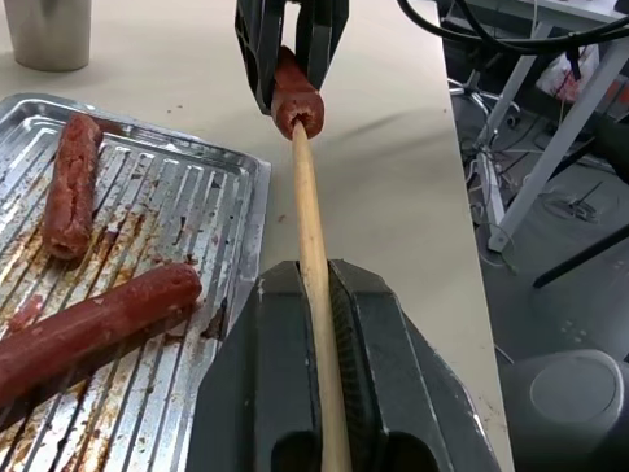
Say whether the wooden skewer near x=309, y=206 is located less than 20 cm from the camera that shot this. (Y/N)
Y
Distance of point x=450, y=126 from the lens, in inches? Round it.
16 in
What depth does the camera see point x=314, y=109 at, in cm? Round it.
16 cm
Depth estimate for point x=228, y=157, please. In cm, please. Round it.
28 cm
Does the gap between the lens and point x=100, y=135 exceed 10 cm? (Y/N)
Y
